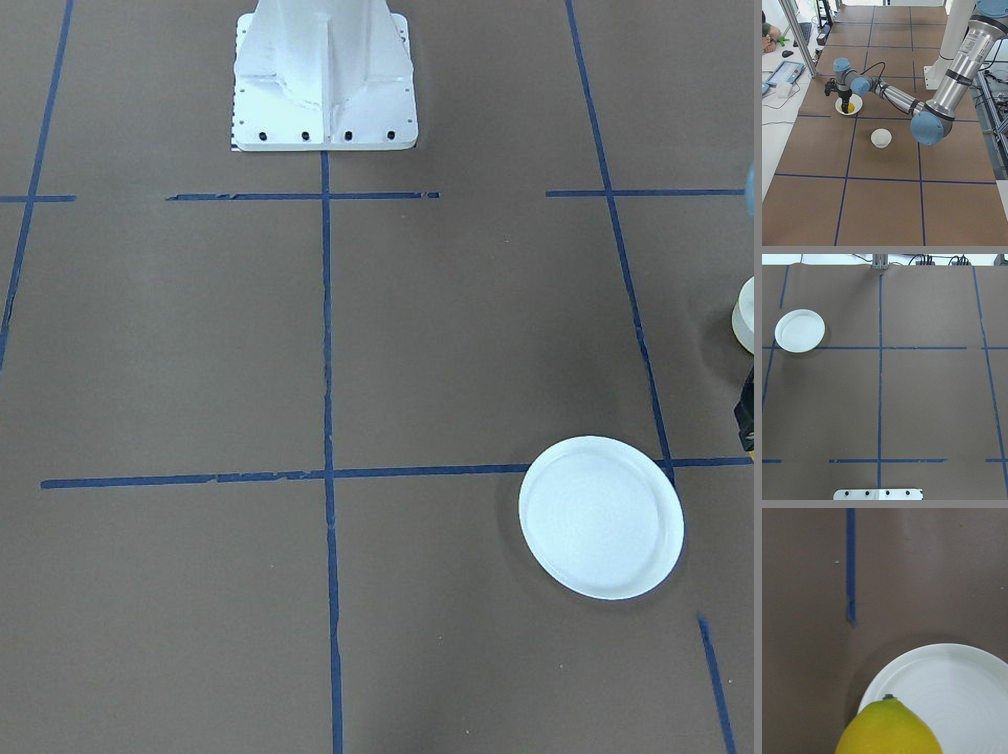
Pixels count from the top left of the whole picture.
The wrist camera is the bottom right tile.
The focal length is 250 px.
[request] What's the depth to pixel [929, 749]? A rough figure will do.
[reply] It's 0.14 metres away.
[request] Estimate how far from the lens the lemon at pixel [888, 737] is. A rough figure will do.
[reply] Around 0.13 metres.
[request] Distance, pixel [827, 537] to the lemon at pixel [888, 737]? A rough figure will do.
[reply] ~0.24 metres
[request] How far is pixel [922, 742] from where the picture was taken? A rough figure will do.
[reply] Somewhere near 0.14 metres.
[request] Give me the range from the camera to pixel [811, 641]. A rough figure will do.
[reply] Pixel [811, 641] sits about 0.28 metres away.
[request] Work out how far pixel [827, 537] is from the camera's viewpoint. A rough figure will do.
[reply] 0.30 metres or so.
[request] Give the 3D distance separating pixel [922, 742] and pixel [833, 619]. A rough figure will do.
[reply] 0.19 metres
